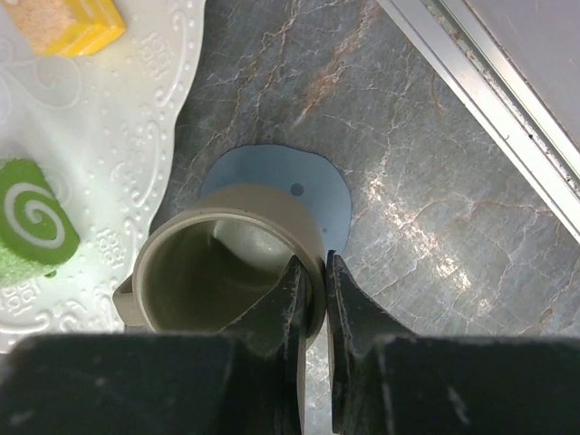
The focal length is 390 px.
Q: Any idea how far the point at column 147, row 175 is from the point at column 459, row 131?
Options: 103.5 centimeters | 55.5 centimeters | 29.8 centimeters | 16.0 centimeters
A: 16.0 centimeters
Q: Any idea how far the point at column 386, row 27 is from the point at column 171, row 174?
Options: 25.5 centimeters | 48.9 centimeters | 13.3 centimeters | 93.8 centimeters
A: 13.3 centimeters
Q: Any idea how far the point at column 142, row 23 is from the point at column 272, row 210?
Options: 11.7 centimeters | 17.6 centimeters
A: 11.7 centimeters
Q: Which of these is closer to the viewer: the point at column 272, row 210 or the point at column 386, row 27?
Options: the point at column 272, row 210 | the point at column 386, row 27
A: the point at column 272, row 210
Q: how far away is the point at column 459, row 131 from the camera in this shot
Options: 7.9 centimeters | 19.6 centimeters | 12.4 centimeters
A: 19.6 centimeters
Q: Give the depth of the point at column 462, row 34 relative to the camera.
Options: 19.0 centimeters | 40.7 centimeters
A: 19.0 centimeters
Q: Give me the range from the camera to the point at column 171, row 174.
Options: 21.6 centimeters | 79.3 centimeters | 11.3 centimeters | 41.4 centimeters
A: 21.6 centimeters
